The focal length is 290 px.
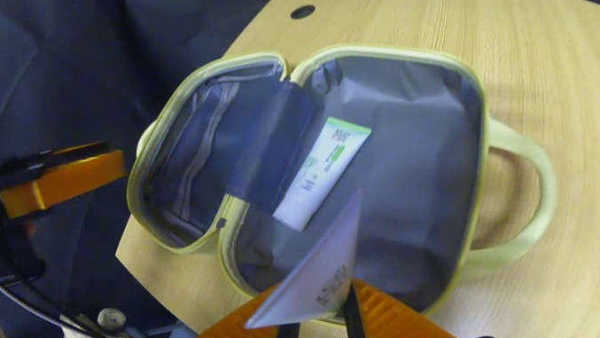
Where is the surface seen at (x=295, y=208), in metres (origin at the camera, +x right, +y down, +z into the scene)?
(-0.005, 0.047, 0.302)

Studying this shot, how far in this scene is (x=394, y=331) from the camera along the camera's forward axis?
0.293 ft

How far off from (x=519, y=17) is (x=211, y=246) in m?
0.582

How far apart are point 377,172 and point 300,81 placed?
149 mm

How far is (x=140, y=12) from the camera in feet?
1.816

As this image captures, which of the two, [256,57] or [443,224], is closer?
[443,224]

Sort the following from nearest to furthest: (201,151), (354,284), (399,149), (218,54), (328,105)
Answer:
(354,284)
(399,149)
(328,105)
(201,151)
(218,54)

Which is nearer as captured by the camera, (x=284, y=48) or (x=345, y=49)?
(x=345, y=49)

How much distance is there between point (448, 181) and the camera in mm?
252

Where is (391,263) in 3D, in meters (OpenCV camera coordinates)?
(0.085, 0.102, 0.246)

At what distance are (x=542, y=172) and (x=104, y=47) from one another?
909mm

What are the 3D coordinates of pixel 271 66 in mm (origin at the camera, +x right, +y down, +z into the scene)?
(-41, -163, 379)

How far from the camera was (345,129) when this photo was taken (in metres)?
0.319

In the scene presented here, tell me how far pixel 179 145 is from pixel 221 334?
0.374 m

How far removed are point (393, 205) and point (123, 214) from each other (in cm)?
76.5

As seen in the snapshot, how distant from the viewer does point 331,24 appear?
437 mm

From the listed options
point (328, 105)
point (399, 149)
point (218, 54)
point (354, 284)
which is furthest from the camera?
point (218, 54)

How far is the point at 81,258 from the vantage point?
0.589 meters

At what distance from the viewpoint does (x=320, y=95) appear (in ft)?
1.127

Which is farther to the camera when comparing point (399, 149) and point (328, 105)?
point (328, 105)

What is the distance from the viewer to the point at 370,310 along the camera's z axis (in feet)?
0.354

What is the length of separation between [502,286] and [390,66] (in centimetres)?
28.4

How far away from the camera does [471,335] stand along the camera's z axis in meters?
0.188
